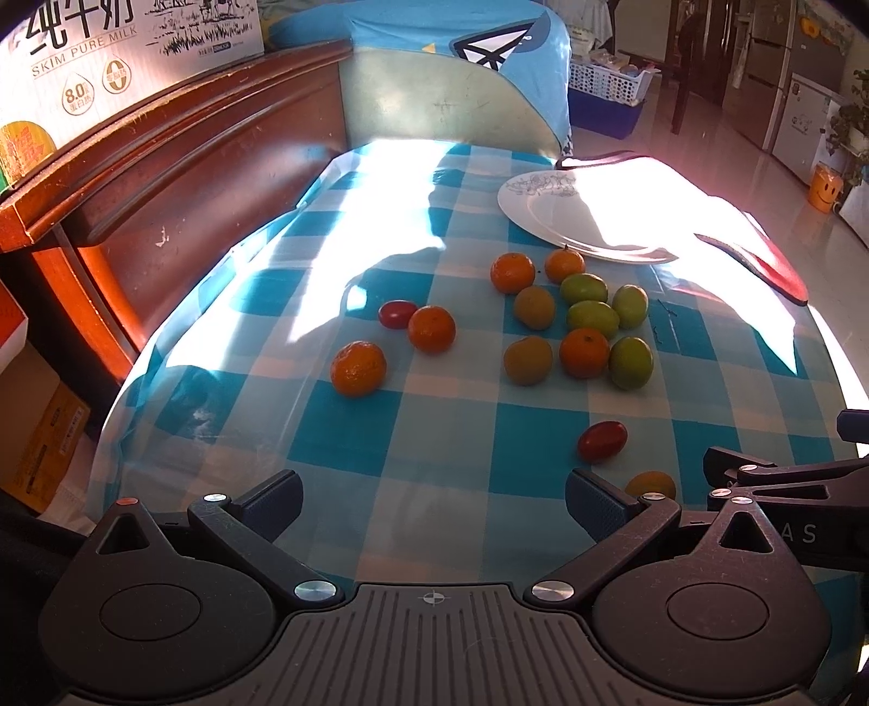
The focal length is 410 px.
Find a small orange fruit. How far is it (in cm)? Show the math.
Pixel: (357, 371)
Edge pixels: (331, 382), (384, 356)
Size in the image = √((384 − 331)² + (382 − 356)²) = 59 px
True size ≈ 3.4 cm
Distance from the camera = focal length × true size ÷ size in the image = 410 × 3.4 ÷ 59 = 23.6 cm
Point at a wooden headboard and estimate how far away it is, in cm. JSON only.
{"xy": [109, 234], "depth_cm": 18.7}
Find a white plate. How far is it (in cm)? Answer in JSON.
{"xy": [544, 202], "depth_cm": 38.4}
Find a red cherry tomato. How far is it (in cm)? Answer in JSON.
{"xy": [602, 440], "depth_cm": 20.0}
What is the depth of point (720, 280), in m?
0.314
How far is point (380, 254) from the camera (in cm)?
33.3
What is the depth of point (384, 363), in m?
0.235
